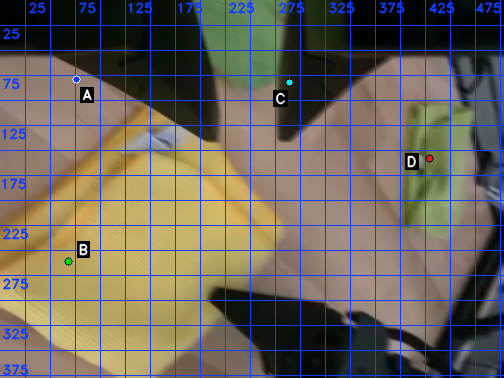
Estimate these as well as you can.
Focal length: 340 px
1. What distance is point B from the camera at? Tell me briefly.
I'd say 20.0 cm.
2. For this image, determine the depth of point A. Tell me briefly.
The camera is 20.0 cm from point A.
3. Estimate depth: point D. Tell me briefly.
The camera is 40.0 cm from point D.
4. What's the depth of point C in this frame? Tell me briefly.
That's 7.3 cm.
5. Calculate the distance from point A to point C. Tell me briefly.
About 17.1 cm.
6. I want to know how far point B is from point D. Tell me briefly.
It's about 38.6 cm.
